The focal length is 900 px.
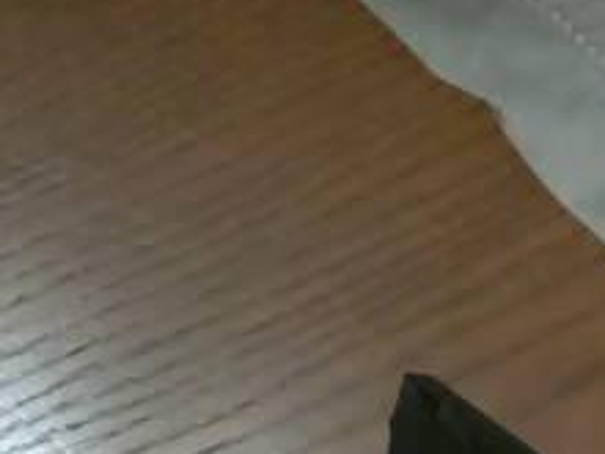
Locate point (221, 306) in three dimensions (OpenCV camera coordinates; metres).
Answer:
(-0.019, 0.018, 0.203)

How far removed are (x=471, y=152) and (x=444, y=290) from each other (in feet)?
0.103

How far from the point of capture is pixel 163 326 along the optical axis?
20.1cm

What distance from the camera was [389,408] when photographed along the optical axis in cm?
21.8

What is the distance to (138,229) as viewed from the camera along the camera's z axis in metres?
0.194

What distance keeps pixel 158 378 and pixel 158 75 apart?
6.8 cm

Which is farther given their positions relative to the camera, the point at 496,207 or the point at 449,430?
the point at 496,207

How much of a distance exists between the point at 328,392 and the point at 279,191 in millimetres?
48

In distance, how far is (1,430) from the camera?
19.9 centimetres

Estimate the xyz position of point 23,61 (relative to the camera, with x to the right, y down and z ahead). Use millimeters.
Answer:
(-58, -34, 178)

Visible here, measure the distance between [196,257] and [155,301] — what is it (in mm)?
13

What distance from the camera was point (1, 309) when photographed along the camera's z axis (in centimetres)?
19.1

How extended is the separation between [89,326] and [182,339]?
0.021 meters

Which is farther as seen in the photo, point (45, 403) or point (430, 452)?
point (45, 403)

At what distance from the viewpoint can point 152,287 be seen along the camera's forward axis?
0.198 meters

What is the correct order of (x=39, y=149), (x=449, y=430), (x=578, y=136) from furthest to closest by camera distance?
(x=578, y=136) > (x=39, y=149) > (x=449, y=430)

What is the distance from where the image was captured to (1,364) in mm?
195

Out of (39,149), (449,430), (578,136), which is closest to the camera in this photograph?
(449,430)

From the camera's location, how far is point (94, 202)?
0.190 m

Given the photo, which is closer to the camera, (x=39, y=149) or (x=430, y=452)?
(x=430, y=452)

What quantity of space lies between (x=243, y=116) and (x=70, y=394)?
74 millimetres

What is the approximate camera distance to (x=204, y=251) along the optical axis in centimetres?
19.8

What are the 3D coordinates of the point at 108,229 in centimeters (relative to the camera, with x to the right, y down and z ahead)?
(-4.2, 0.1, 19.2)
